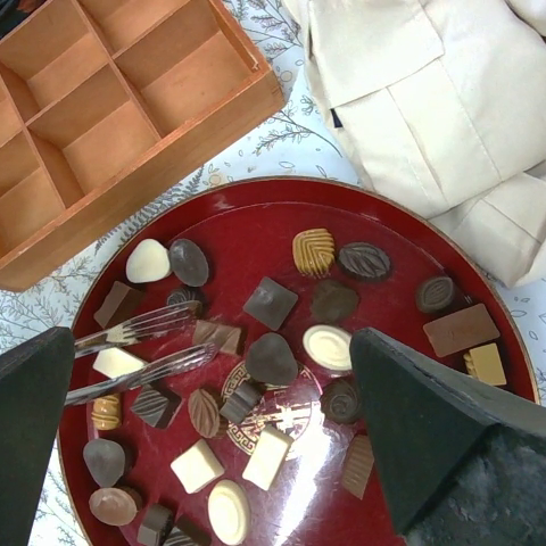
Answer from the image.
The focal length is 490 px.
Relative to where the hand is now, is the wooden box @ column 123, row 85 left or right?
left

do i go right to grab the round red plate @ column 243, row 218? (Y/N)
Y

For alignment with the cream cloth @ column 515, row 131, what lateral step should the arm take?
right 17.4 cm

